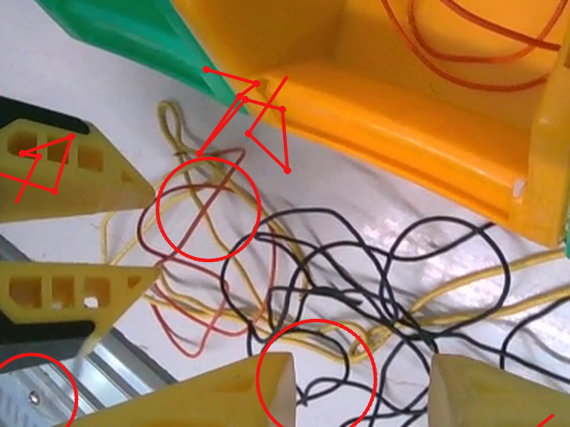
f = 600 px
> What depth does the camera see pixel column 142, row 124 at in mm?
320 mm.
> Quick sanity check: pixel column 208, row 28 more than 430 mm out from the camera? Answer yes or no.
No.
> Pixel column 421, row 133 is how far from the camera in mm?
172 mm.
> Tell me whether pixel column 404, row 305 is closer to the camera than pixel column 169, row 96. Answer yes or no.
Yes.
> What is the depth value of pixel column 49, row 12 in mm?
273 mm.
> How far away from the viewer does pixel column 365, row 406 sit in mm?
264 mm.
